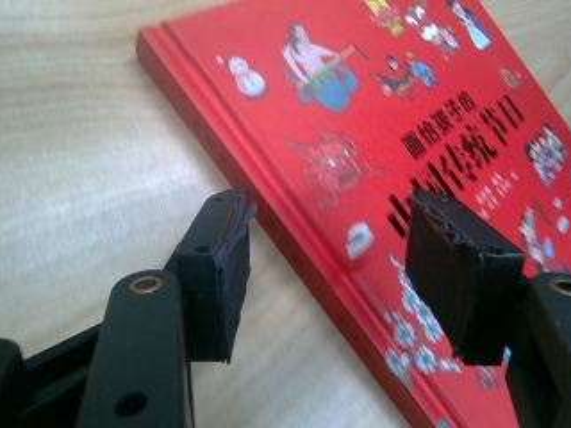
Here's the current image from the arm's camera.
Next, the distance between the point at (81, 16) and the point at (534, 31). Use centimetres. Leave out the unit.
26
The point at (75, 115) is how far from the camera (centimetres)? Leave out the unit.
10
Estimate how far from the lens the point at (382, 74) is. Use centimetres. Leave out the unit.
14
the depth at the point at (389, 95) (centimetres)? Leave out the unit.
14
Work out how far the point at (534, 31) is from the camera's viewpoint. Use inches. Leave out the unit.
10
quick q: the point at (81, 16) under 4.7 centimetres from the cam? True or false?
False.
